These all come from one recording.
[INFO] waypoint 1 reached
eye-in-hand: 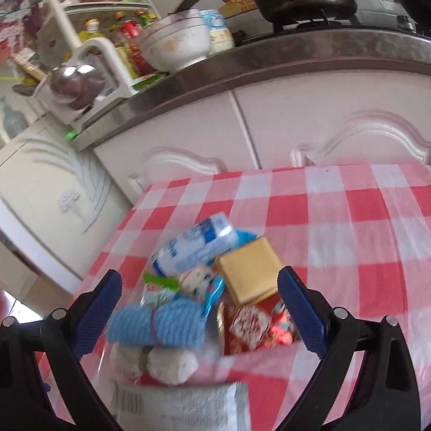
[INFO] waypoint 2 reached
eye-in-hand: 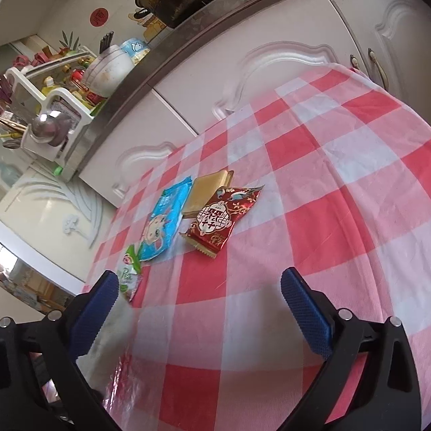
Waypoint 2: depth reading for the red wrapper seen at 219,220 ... 18cm.
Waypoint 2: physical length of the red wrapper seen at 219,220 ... 7cm.
